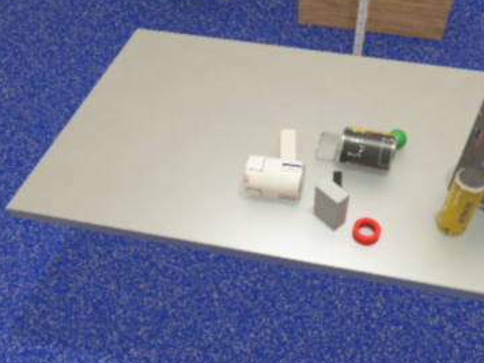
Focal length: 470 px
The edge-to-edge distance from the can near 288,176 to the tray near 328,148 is 6.8 cm.
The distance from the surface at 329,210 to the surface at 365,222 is 7.5 cm.
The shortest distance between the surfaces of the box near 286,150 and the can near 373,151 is 8.5 cm.
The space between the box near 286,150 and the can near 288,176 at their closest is 1.4 cm.
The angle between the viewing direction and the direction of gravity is 42°.
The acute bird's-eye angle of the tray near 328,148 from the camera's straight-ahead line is 22°.
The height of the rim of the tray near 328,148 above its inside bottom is 0.8 cm.
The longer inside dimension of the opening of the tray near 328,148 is 7.6 cm.
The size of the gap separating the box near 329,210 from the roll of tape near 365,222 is 1.9 cm.
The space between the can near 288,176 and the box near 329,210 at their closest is 3.0 cm.
